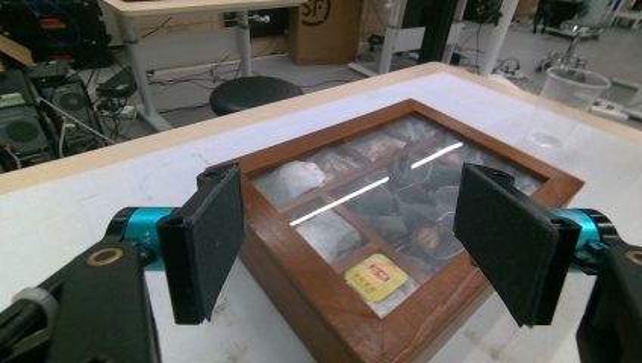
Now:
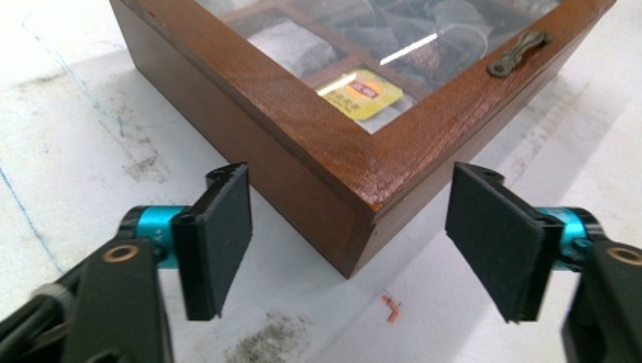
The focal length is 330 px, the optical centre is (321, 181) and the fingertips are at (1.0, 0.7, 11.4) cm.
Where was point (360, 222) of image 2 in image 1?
out of view
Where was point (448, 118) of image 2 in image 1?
[441, 299]
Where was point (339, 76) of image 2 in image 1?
[362, 260]
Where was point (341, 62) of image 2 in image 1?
[364, 247]
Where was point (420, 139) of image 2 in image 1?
[418, 320]
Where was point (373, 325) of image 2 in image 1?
out of view
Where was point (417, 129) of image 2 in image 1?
[417, 310]
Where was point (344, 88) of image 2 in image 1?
[365, 271]
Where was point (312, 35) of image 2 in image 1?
[345, 222]
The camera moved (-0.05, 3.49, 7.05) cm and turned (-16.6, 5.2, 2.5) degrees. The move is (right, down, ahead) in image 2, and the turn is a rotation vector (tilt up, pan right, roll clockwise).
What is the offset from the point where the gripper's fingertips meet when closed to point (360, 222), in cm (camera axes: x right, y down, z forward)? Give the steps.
Match in image 1: out of view, so can't triangulate
Depth ≈ 10.9 cm
Right of the camera = (x − centre x) × depth / focal length = (360 − 321) × 10.9 / 330 = 1.3 cm
Down from the camera = (y − centre y) × depth / focal length = (222 − 181) × 10.9 / 330 = 1.4 cm
From the fingertips = (right, down, depth) − fingertips = (1.3, 1.4, 10.9) − (1.0, 0.7, 11.4) = (0.3, 0.7, -0.5) cm
Would the fingertips close on that exact spot? yes
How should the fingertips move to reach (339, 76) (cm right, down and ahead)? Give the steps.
Match in image 1: (362, 260)
Lens distortion: small
Without the rotation = (362, 260) rotated by (16.6, -5.2, -2.5) degrees = (332, 162)
Disparity in y = 162 − 76 = 86 px
Pixels from centre = 162 − 181 = -19 px
Depth = (focal length × move down − pixels from centre × move ahead) / disparity = (330 × 3.49 − (-19) × 7.05) / 86 = (1151.7 − (-133.95)) / 86 = 1285.65 / 86 = 14.9 cm
Right of the camera = (x − centre x) × depth / focal length = (339 − 321) × 14.9 / 330 = 0.8 cm
Down from the camera = (y − centre y) × depth / focal length = (76 − 181) × 14.9 / 330 = -4.7 cm
From the fingertips = (right, down, depth) − fingertips = (0.8, -4.7, 14.9) − (1.0, 0.7, 11.4) = (-0.2, -5.4, 3.5) cm
Would the fingertips close on that exact spot? no
